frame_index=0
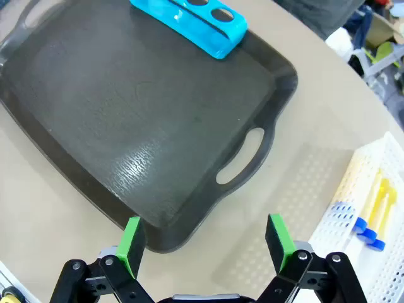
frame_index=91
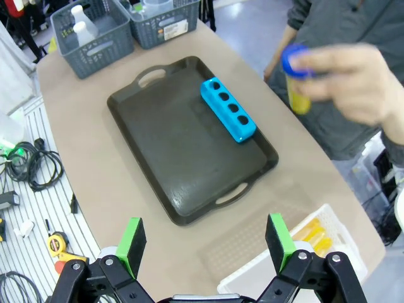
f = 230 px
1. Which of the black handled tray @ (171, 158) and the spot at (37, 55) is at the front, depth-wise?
I'd say the black handled tray @ (171, 158).
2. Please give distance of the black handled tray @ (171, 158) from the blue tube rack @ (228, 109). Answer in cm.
18.0cm or so.
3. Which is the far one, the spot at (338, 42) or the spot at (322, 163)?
The farther one is the spot at (322, 163).
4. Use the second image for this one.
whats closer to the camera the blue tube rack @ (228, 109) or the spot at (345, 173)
I'd say the blue tube rack @ (228, 109).
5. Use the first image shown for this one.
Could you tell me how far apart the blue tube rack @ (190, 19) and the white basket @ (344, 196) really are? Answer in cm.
They're about 30.2cm apart.
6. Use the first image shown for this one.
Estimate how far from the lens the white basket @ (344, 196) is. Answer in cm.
26.3cm.
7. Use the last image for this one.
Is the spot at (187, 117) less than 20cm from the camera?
nope
